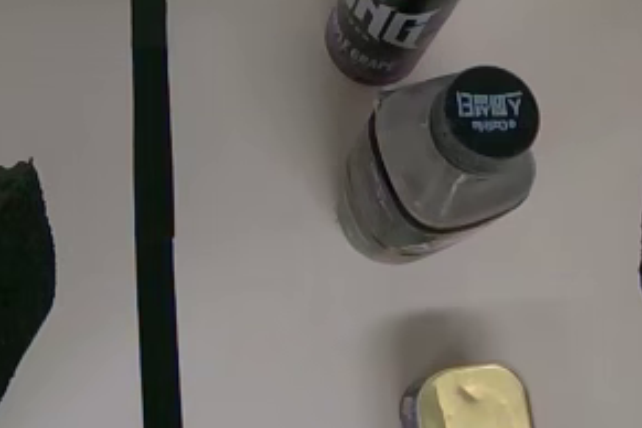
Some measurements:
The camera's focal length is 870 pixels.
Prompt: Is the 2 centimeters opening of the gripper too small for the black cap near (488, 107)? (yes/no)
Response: yes

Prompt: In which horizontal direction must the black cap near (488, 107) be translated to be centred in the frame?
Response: left

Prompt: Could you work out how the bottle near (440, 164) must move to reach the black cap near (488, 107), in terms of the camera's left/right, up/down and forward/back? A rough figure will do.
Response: right 2 centimeters, up 2 centimeters, back 1 centimeter

